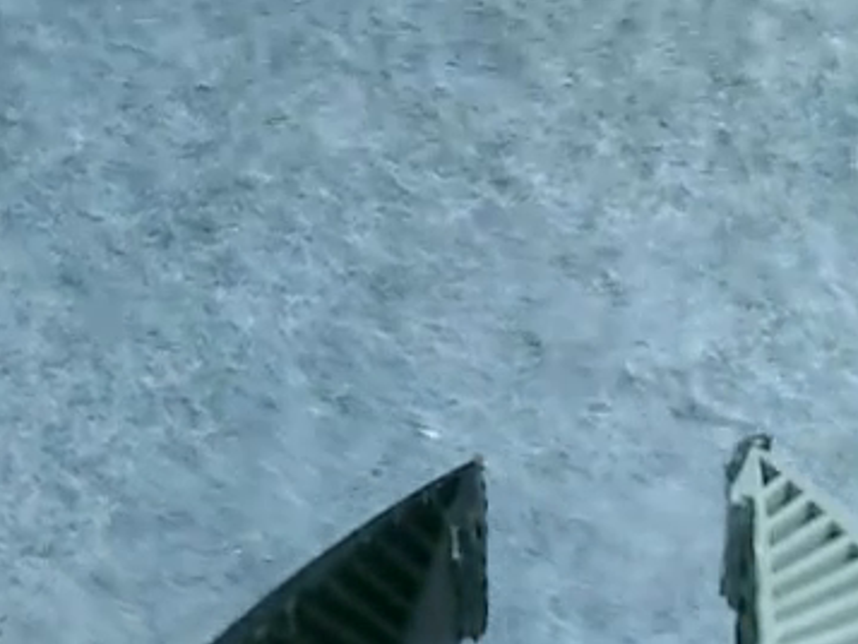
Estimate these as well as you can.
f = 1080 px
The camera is 17.9 cm above the floor.
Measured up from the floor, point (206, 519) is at 0.0 cm.
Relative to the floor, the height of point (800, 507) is 6.9 cm.
